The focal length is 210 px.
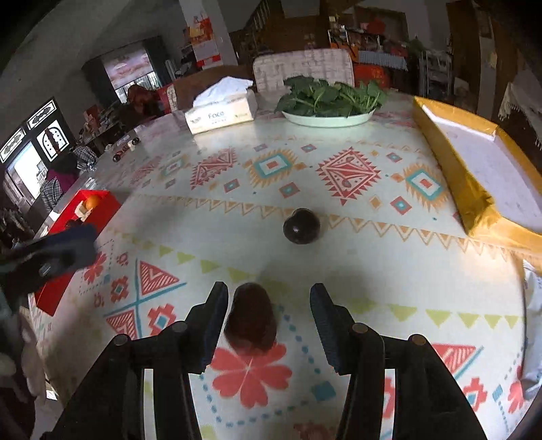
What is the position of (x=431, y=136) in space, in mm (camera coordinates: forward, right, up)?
(191, 220, 131)

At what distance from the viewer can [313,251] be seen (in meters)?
0.153

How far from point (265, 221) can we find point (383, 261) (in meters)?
0.104

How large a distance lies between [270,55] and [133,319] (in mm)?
932

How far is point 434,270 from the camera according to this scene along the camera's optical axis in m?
0.116

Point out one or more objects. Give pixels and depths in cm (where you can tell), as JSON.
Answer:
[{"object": "patterned table", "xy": [339, 257], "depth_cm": 14.5}, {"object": "empty gold-sided tray", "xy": [474, 199]}, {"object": "tissue box", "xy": [220, 115], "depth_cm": 34.7}, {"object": "round dark plum", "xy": [301, 225], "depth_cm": 14.5}]

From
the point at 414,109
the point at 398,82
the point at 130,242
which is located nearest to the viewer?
the point at 130,242

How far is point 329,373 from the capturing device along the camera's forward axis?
0.097 metres

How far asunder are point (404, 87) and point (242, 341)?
3649 mm

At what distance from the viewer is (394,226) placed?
0.149 m

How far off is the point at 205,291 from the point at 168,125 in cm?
62.4

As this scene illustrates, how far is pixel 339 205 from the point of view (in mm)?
177

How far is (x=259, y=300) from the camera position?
0.391 ft

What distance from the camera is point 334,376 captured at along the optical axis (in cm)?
9.5

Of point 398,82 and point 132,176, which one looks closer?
point 132,176

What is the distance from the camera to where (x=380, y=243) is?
5.64 inches

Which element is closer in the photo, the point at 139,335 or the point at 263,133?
the point at 139,335

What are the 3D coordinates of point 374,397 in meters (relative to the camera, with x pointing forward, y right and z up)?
(0.041, 0.031, -0.048)
